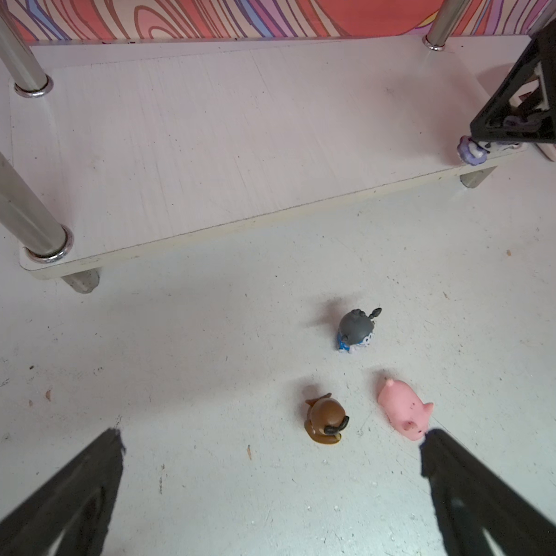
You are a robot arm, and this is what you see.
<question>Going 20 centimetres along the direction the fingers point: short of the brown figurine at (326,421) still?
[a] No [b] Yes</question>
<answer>[a] No</answer>
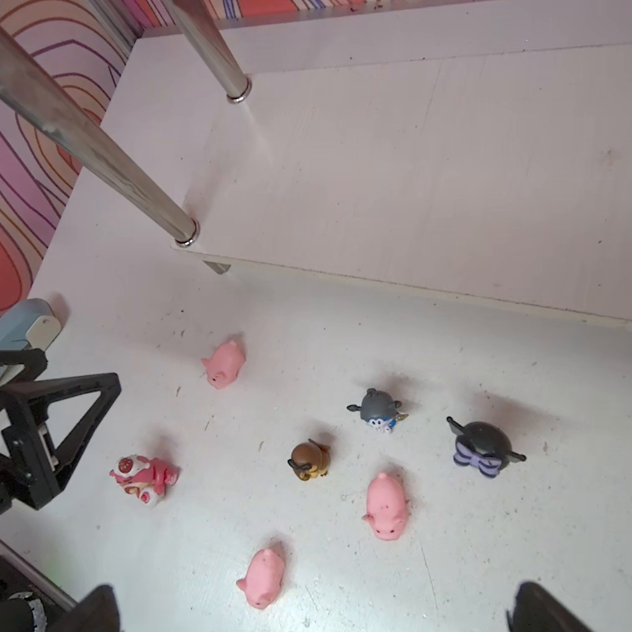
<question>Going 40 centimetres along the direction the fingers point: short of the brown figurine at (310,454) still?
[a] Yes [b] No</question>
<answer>[b] No</answer>
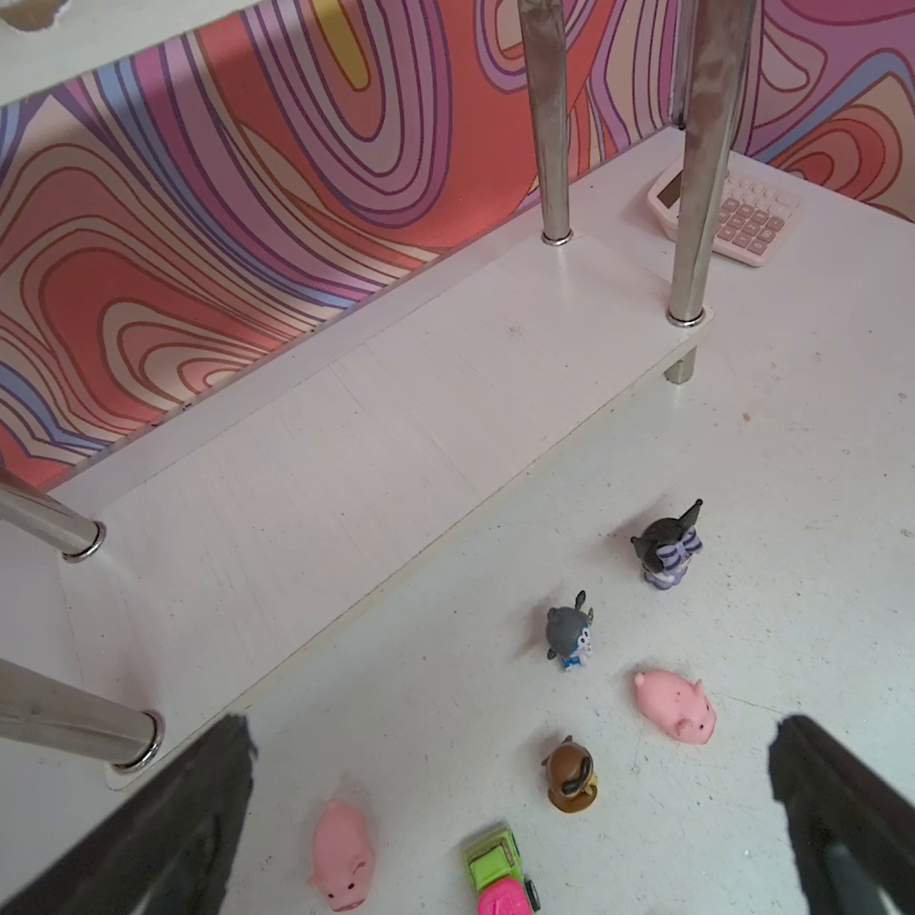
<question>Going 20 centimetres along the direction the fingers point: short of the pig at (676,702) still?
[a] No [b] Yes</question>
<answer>[a] No</answer>
